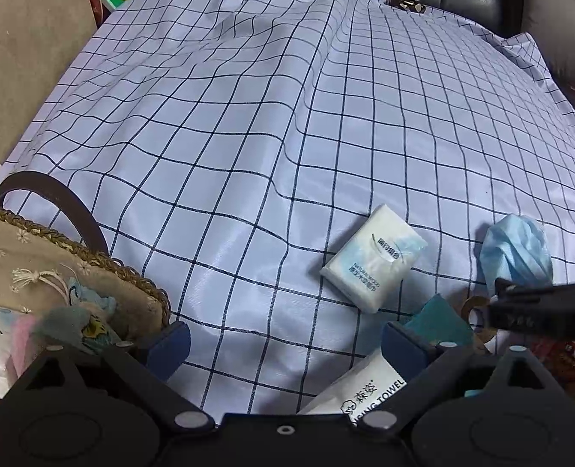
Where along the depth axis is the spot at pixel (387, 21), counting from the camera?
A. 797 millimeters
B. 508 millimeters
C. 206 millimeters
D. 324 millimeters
B.
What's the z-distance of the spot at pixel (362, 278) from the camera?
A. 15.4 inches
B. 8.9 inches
B.
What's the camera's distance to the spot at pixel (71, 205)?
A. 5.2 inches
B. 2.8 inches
A.
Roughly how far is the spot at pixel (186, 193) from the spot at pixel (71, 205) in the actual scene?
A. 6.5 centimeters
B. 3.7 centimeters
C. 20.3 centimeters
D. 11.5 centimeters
D.
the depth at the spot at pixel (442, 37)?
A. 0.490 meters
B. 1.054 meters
A.
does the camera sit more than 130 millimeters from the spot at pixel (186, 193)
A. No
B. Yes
B.
